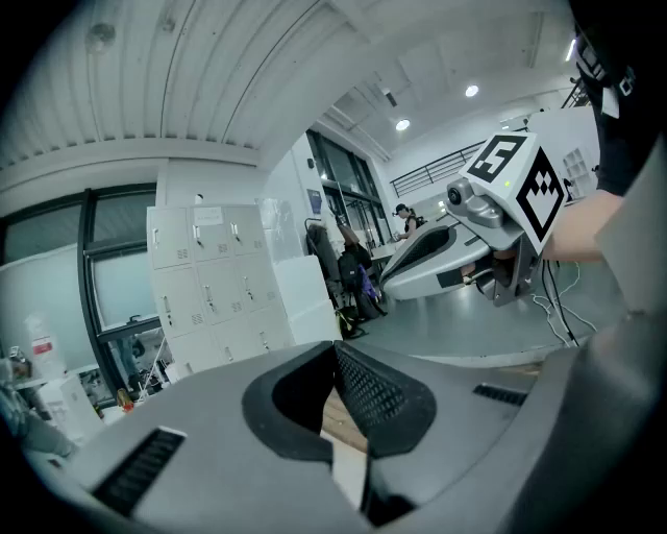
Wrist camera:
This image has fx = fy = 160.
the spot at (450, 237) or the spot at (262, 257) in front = the spot at (450, 237)
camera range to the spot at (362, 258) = 7.3 ft
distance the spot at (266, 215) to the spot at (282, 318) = 3.4 ft
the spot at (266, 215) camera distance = 4.9 ft
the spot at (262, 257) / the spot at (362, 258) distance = 4.5 ft
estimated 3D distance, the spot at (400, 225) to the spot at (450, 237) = 19.7 ft
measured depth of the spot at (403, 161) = 18.0 ft
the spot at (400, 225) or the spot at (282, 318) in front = the spot at (282, 318)
